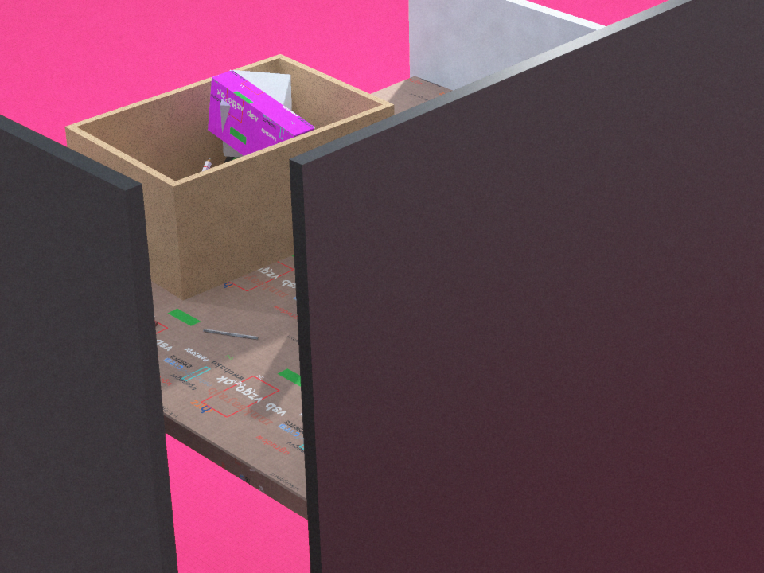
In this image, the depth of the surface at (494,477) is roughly 2.38 m.
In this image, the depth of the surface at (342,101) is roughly 2.80 m.
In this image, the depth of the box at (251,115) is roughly 2.70 m.
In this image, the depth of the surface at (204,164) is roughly 2.87 m.
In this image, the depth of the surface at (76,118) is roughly 5.14 m.
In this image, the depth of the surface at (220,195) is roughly 2.58 m.
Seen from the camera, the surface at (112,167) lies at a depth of 2.62 m.
